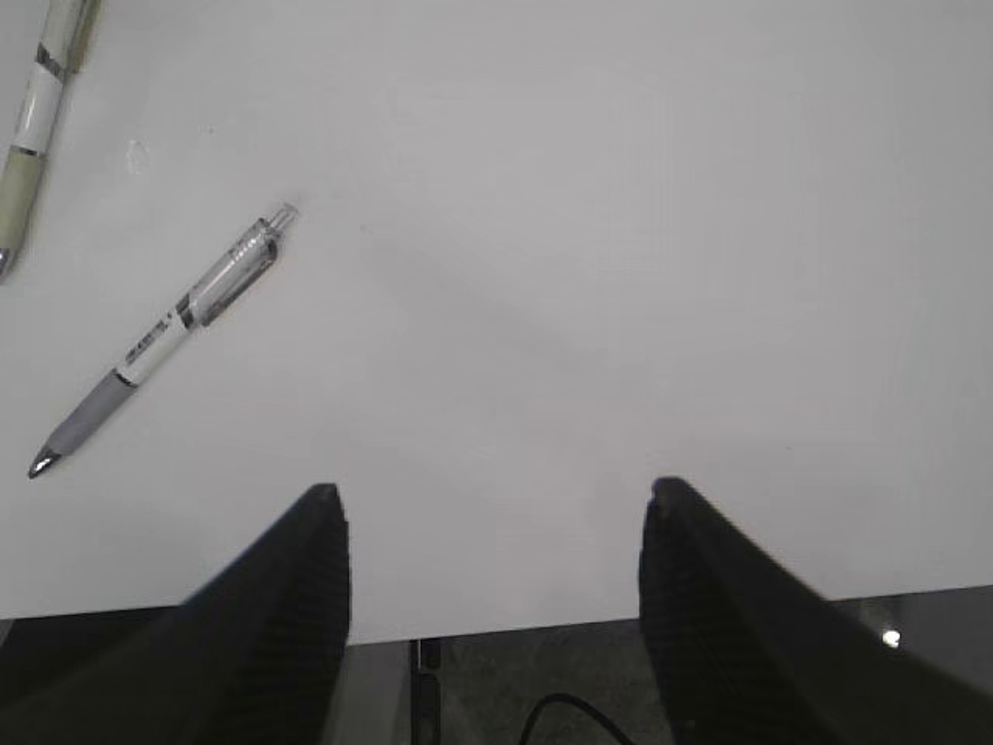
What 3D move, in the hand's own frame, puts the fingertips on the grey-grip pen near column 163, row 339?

Left: 12.9 cm, down: 5.3 cm, forward: 18.5 cm

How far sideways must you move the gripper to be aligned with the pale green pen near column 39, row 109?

Left: 17.1 cm

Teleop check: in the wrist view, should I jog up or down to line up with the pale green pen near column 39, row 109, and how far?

Up: 3.3 cm

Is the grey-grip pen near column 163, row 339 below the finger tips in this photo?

No

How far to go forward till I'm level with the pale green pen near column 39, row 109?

21.3 cm

